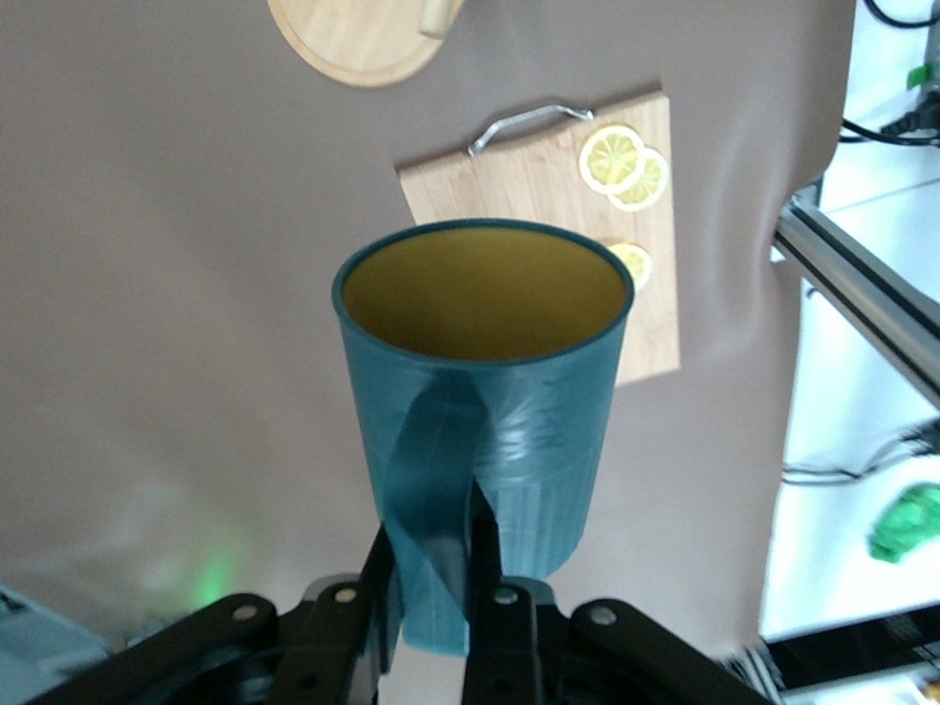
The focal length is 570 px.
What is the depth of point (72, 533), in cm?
78.3
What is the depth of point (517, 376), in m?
0.130
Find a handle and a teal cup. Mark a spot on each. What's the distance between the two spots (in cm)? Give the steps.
Handle: at (544, 110), depth ≈ 48.0 cm
Teal cup: at (481, 326), depth ≈ 21.2 cm
Offset in the image plane ≈ 20.6 cm
Depth offset = 48.0 - 21.2 = 26.8 cm
Total distance = √(offset in the image plane² + depth offset²) = √(20.6² + 26.8²) = 33.8 cm
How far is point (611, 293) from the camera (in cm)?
16.7
